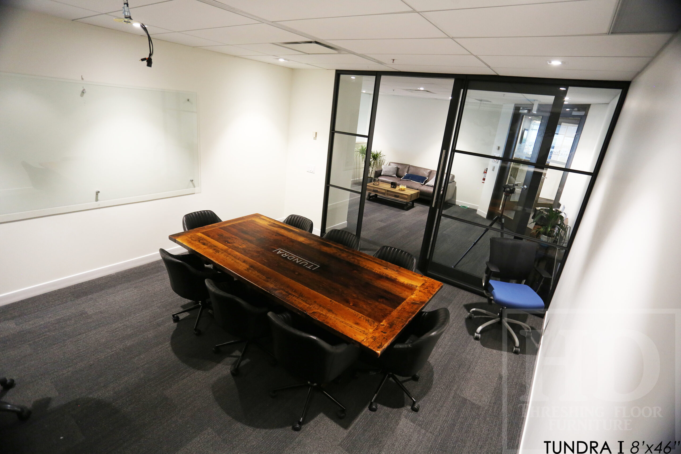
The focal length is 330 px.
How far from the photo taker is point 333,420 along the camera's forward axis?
2.47m

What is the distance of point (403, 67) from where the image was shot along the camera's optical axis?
13.1 ft

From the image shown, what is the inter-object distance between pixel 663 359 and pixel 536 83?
3.72 m

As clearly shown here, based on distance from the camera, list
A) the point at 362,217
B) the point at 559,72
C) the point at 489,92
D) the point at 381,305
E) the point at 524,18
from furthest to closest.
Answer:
the point at 362,217 > the point at 489,92 > the point at 559,72 > the point at 381,305 > the point at 524,18

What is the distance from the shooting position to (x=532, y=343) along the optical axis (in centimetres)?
363

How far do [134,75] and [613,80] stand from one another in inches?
198

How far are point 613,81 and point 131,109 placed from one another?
5.14 metres

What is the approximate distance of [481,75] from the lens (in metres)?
3.91

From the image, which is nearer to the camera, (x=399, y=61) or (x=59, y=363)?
(x=59, y=363)

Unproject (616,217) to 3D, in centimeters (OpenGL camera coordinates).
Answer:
(161, 5, -189)

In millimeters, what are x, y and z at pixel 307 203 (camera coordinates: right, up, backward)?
(-612, 442, -6020)

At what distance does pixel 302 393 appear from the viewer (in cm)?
268

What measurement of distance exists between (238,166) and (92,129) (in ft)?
6.66

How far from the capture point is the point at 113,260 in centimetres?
407

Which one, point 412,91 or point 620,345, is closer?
point 620,345

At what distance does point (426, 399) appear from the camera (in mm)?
2754

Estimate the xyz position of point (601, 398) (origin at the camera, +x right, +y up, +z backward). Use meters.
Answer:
(0.89, -0.59, -1.11)

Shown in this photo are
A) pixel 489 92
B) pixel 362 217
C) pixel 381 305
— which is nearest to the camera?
pixel 381 305

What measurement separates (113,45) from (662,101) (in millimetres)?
4627

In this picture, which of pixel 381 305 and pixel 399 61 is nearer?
pixel 381 305

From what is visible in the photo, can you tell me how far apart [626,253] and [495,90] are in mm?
3131

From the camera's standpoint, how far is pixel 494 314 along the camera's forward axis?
4.02 meters

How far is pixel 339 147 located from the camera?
5488 mm
